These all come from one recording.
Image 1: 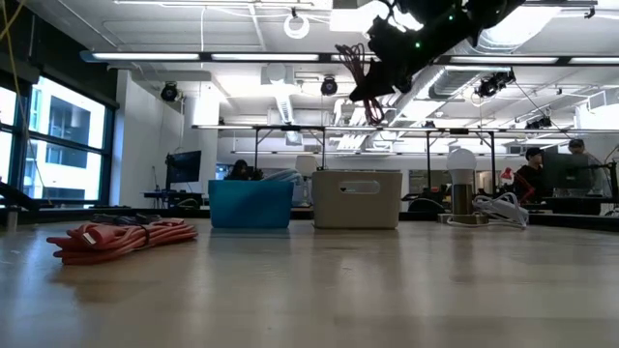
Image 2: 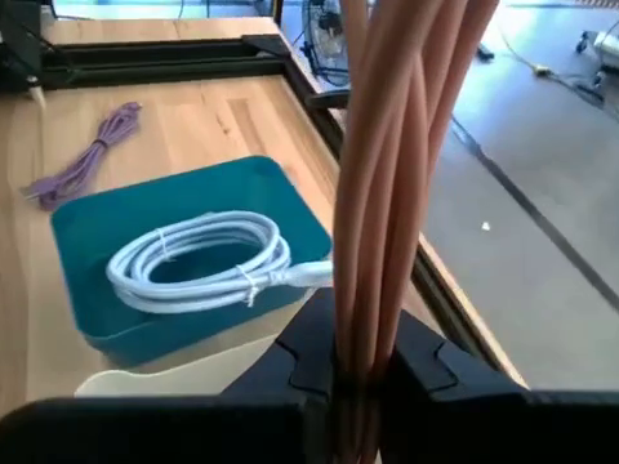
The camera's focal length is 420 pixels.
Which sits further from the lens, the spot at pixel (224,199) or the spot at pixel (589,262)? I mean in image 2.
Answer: The spot at pixel (589,262)
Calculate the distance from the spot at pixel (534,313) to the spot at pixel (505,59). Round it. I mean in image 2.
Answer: 2.0 metres
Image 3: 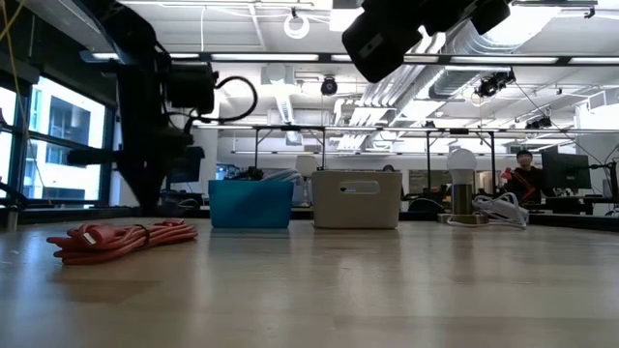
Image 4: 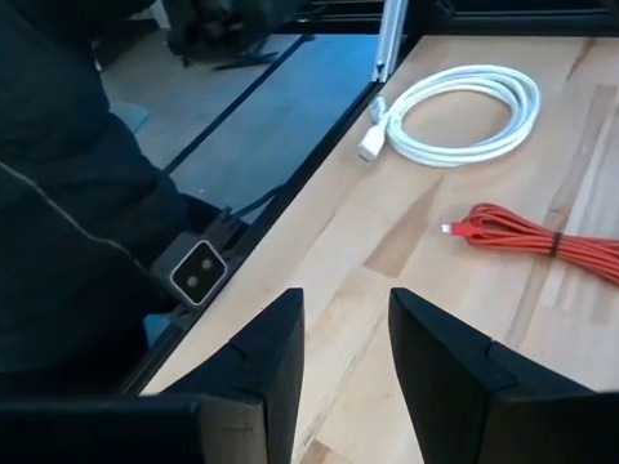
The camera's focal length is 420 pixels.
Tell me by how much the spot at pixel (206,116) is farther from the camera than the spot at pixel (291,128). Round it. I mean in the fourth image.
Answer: 0.3 metres
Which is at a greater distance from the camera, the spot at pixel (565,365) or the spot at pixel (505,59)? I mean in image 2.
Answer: The spot at pixel (505,59)
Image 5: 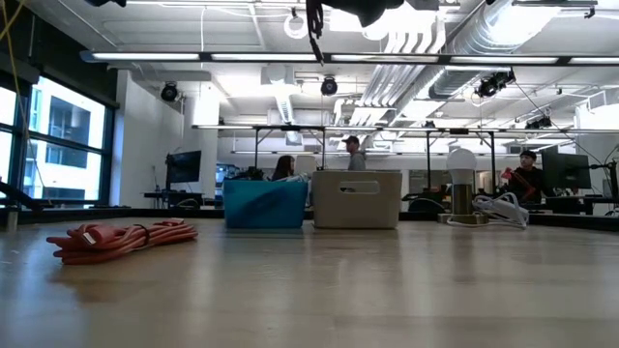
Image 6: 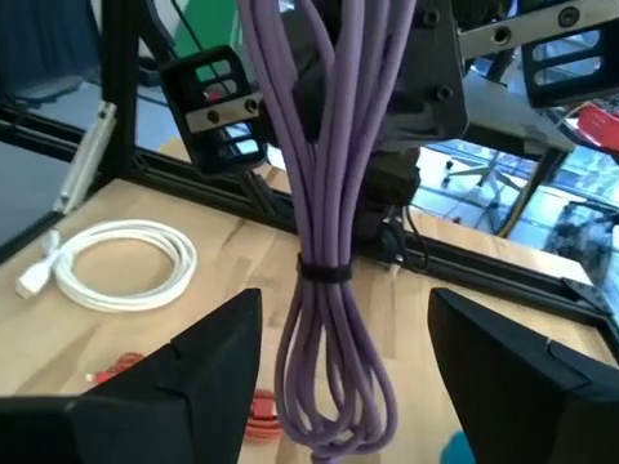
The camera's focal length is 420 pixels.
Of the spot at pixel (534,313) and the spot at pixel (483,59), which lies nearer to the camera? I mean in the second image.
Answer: The spot at pixel (534,313)
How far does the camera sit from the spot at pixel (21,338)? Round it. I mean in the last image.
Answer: 0.4 metres
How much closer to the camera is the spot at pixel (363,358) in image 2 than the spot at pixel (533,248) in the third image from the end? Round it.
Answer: 0.2 metres
